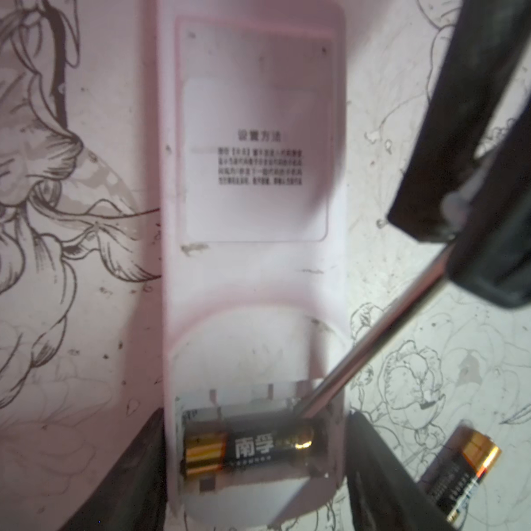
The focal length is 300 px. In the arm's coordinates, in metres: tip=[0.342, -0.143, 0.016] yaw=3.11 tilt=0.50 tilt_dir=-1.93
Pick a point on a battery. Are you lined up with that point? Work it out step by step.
Battery: pixel (461, 472)
Where the gripper would land: (254, 432)
Offset right in the image ≈ 0.081 m
Offset up in the image ≈ -0.024 m
Image right, in the arm's axes = (cos(yaw), sin(yaw)) = (cos(3.11), sin(3.11)) = (-1.000, 0.032)
Image up, in the arm's axes = (-sin(yaw), cos(yaw)) = (-0.032, -1.000)
Move = offset right × image right + offset up × image up = 0.081 × (-1.000, 0.032) + (-0.024) × (-0.032, -1.000) = (-0.080, 0.027) m
Target = tip + move = (0.342, -0.143) + (-0.080, 0.027) = (0.262, -0.116) m
Length of the move = √((-0.080)² + 0.027²) = 0.084 m
Lined up (within 0.02 m)? 0.084 ≥ 0.02, so no
